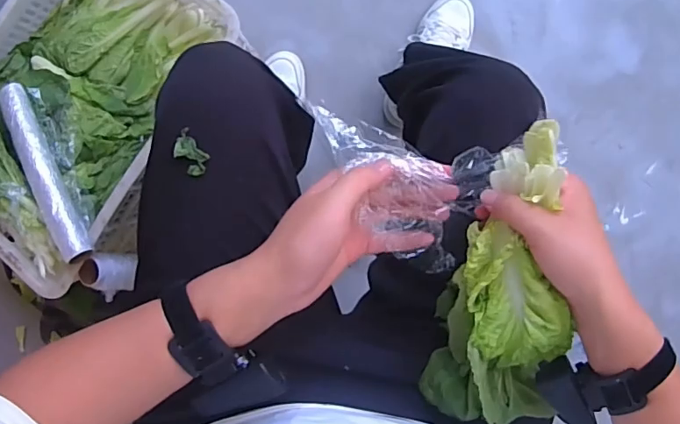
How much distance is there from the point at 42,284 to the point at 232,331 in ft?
1.76

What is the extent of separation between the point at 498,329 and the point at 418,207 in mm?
115

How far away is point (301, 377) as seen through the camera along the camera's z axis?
1.506 ft

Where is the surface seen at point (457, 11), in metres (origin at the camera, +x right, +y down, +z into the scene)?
(0.220, -0.372, 0.945)

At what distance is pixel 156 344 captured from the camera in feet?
1.13

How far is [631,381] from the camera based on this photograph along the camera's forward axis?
1.133 feet

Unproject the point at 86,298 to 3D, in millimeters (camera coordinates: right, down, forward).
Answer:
(-478, 178, 944)

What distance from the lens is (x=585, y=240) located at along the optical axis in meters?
0.36

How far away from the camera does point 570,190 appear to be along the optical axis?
38.7 centimetres

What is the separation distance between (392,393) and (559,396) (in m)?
0.14

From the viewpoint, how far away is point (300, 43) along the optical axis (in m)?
1.02

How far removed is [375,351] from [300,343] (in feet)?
0.22

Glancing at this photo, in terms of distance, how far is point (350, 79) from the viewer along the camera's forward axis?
1.03 metres

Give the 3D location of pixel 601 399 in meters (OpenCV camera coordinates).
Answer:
(0.197, 0.154, 0.371)

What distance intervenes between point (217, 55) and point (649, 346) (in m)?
0.46

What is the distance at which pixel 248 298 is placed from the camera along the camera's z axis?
360mm

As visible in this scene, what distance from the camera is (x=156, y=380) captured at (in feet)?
1.15
